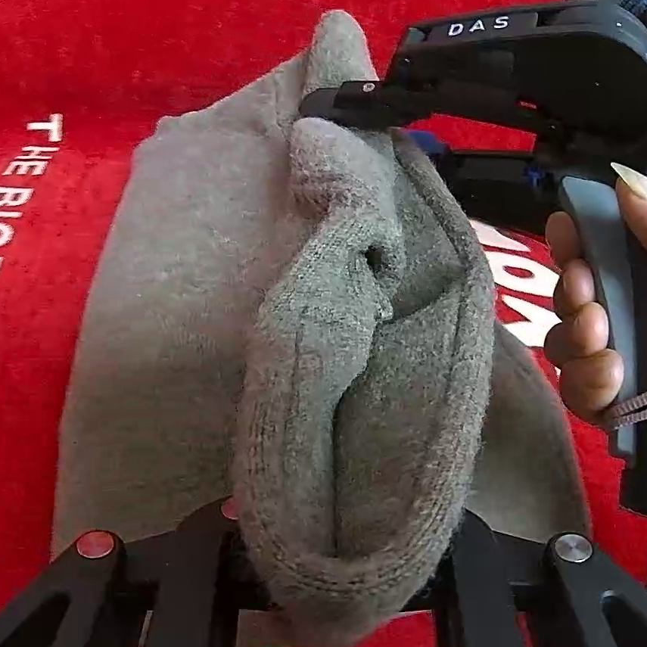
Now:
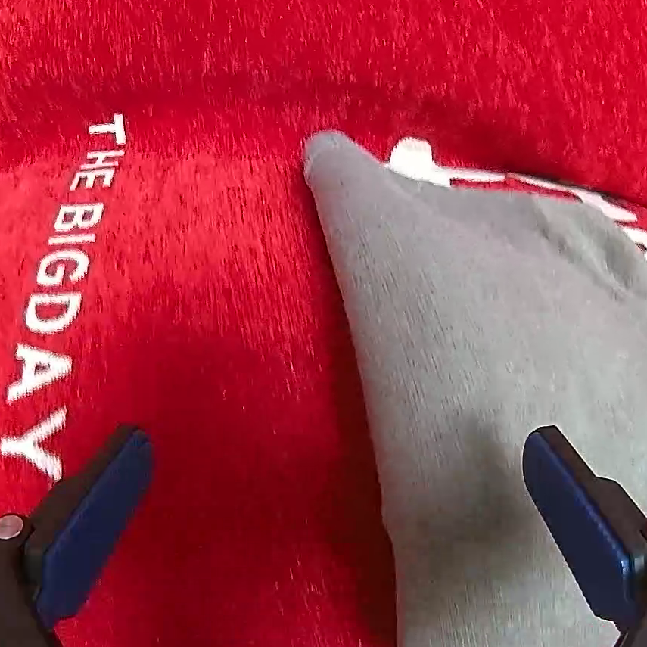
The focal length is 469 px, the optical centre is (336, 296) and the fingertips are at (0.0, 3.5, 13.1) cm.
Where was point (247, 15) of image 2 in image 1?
[174, 37]
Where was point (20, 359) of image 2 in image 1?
out of view
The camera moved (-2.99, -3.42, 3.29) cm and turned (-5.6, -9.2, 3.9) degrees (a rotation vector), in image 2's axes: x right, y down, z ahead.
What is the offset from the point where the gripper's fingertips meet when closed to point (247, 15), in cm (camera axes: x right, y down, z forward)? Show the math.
In image 1: (174, 37)
Lens distortion: too large to triangulate
Depth by eye ≈ 26.9 cm
Right of the camera ≈ -6.0 cm
Down from the camera ≈ -18.8 cm
Offset = (right, down, depth) - fingertips = (-6.0, -18.8, 26.9) - (0.0, 3.5, 13.1) = (-6.0, -22.3, 13.8) cm
Would closing now pinch that exact spot? no
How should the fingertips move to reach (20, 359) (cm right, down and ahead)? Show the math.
In image 1: out of view, so can't triangulate
Depth by eye ≈ 19.6 cm
Right of the camera ≈ -16.0 cm
Down from the camera ≈ 3.1 cm
Offset = (right, down, depth) - fingertips = (-16.0, 3.1, 19.6) - (0.0, 3.5, 13.1) = (-16.0, -0.4, 6.5) cm
Would closing now pinch that exact spot? no
